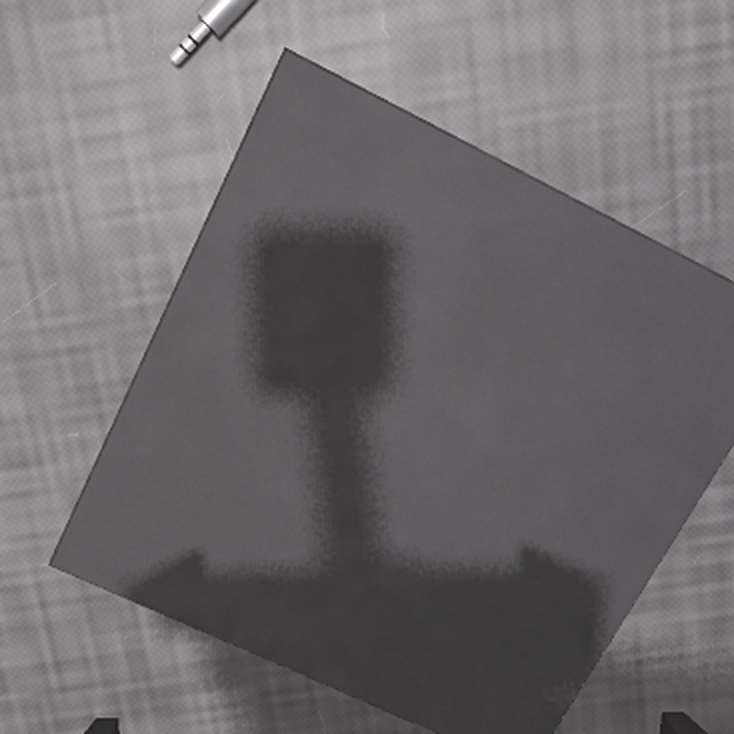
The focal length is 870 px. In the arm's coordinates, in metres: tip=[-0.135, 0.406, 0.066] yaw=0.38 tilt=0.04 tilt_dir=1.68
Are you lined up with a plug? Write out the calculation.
Plug: pixel (215, 19)
Where the gripper would land: (354, 490)
Offset right in the image ≈ -0.035 m
Offset up in the image ≈ 0.122 m
Image right, in the arm's axes = (cos(yaw), sin(yaw)) = (cos(0.38), sin(0.38)) = (0.929, 0.371)
Image up, in the arm's axes = (-sin(yaw), cos(yaw)) = (-0.371, 0.929)
Move = offset right · image right + offset up · image up = -0.035 · (0.929, 0.371) + 0.122 · (-0.371, 0.929) = (-0.078, 0.100) m
Goal = tip + move = (-0.135, 0.406) + (-0.078, 0.100) = (-0.213, 0.506) m
Distance to move = √((-0.078)² + 0.100²) = 0.127 m
Lined up (within 0.02 m)? 0.127 ≥ 0.02, so no
